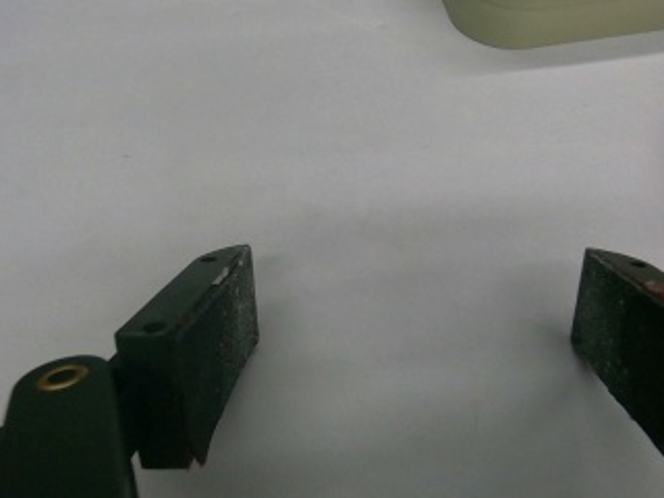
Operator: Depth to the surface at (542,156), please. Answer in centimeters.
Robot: 12.4 cm
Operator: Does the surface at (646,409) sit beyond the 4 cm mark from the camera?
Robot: yes
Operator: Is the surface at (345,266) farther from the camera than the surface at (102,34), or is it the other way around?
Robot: the surface at (102,34)
